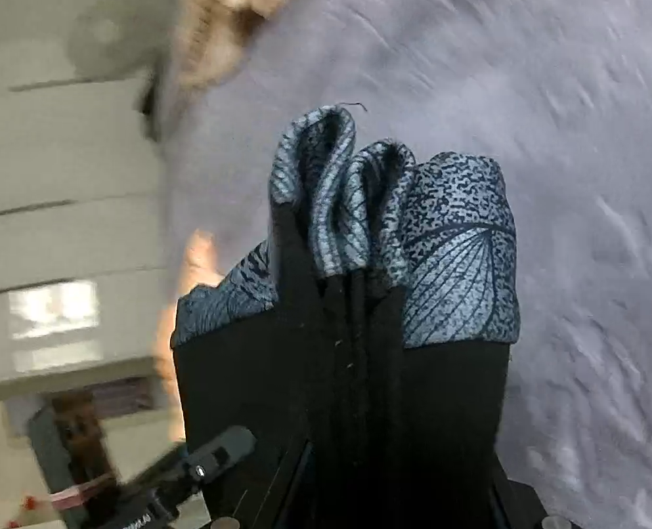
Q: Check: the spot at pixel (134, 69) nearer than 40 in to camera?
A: No
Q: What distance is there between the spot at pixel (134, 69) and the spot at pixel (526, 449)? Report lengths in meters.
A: Approximately 2.384 m
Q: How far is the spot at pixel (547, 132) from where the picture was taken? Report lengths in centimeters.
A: Approximately 13.2 cm
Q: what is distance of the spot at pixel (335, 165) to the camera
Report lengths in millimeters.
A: Approximately 105 mm
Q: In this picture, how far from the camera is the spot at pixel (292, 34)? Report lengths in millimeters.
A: Approximately 315 mm
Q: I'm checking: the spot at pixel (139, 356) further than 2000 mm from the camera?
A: No
